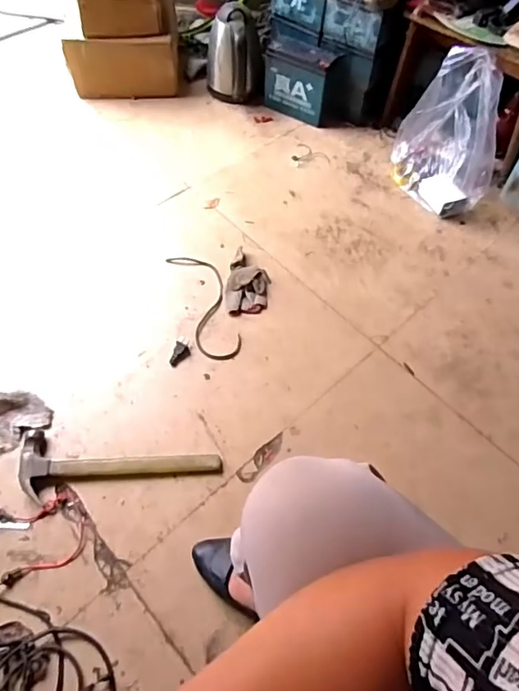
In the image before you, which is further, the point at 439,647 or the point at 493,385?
the point at 493,385

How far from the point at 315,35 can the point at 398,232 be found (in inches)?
22.47

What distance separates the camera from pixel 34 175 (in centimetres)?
120.4

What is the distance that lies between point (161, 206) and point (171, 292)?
26.7cm

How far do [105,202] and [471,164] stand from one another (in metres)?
0.85

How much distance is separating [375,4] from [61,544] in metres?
1.29

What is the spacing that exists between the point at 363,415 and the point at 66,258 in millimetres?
716

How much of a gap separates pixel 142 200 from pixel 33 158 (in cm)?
31.5

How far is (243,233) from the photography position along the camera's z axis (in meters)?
1.14

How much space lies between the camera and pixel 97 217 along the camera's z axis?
1.14 metres

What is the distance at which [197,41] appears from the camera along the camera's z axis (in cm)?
153.5

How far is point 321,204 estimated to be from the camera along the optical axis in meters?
1.20

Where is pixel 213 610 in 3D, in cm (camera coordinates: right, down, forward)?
(-6.7, 38.5, 74.2)

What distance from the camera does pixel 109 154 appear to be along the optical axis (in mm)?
1256

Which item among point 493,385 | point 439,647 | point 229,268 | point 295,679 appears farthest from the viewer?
point 229,268

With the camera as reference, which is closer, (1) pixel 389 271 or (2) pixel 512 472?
(2) pixel 512 472

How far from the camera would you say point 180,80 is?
1413 mm

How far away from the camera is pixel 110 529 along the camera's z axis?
2.621ft

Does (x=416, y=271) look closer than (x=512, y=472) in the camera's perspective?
No

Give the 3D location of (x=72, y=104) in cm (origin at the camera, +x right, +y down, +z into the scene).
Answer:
(-52.0, -67.1, 137.0)

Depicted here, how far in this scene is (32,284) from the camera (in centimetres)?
105.5

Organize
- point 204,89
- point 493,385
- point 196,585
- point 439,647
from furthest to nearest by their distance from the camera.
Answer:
point 204,89, point 493,385, point 196,585, point 439,647

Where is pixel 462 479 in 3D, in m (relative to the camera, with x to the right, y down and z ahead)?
(0.350, 0.229, 0.857)
